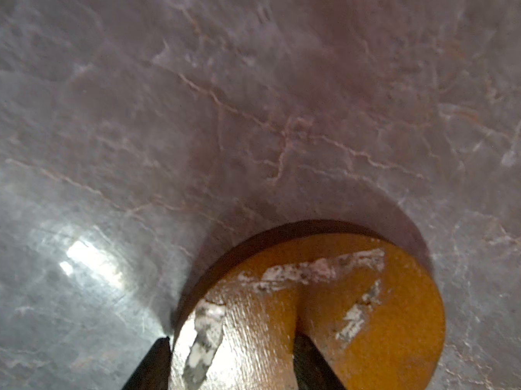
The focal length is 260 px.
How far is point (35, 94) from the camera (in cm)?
7.3
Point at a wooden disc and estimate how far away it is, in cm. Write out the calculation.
Pixel: (342, 287)
Edge pixels: (175, 341), (444, 327)
Span in pixels = sqrt((444 - 175)^2 + (341 - 327)^2) = 269 px
Physical span: about 10.3 cm
Depth = focal length * physical span / span in pixels = 260 * 10.3 / 269 = 10.0 cm
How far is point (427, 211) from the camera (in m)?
0.10
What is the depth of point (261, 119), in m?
0.08
